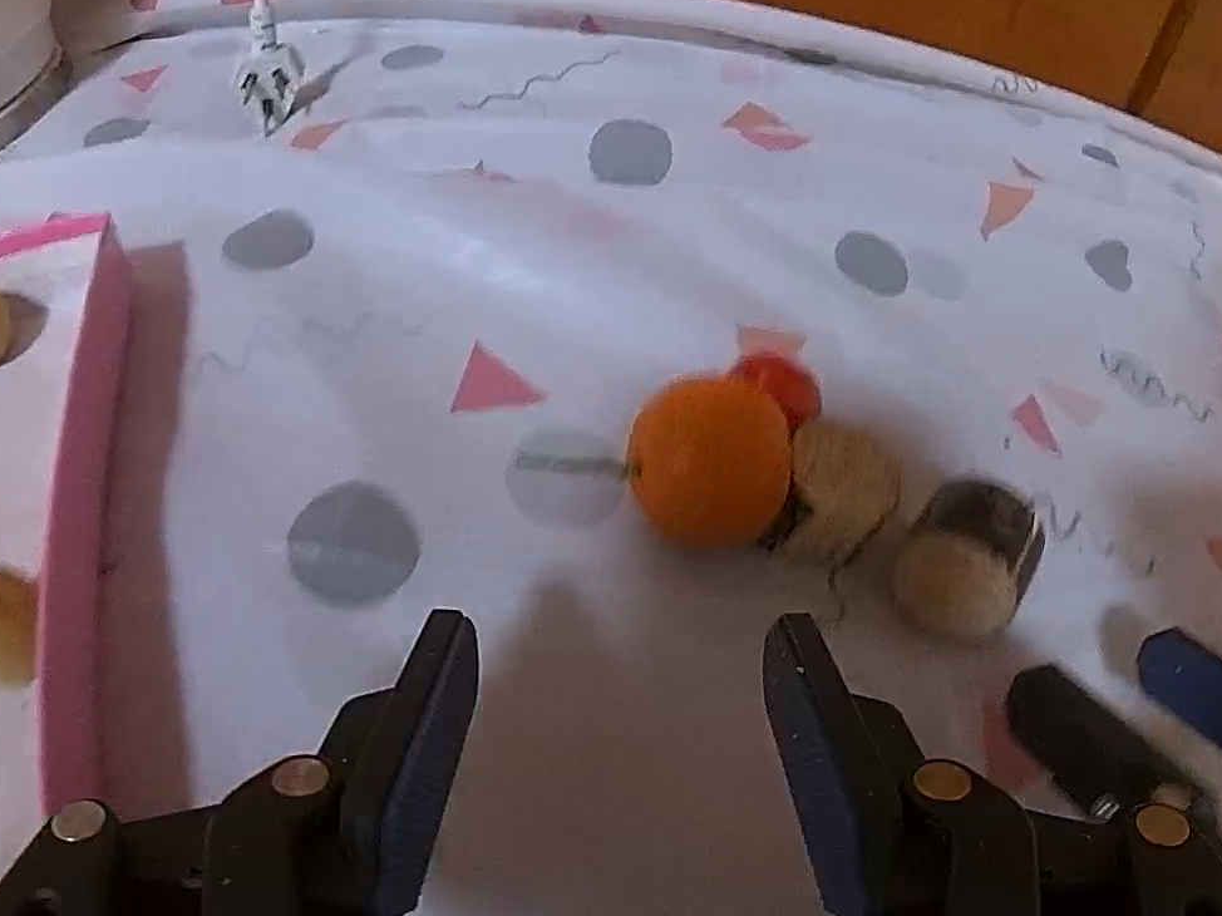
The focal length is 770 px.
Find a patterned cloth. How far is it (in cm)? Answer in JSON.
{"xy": [536, 198], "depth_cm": 26.2}
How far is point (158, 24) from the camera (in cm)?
32.4
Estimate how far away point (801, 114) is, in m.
0.339
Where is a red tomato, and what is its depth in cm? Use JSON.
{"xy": [801, 392], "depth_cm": 20.2}
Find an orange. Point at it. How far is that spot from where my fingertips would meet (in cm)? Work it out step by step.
Where the fingertips would meet: pixel (614, 625), depth ≈ 13.1 cm
Orange: pixel (710, 442), depth ≈ 16.8 cm
Ahead = object depth - fingertip depth = 16.8 - 13.1 = 3.7 cm
Right of the fingertips ≈ 2.1 cm
Down from the fingertips ≈ -3.1 cm
Total distance = √(ahead² + right² + down²) = √(3.7² + 2.1² + (-3.1)²) = 5.3 cm
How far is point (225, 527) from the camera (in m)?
0.166
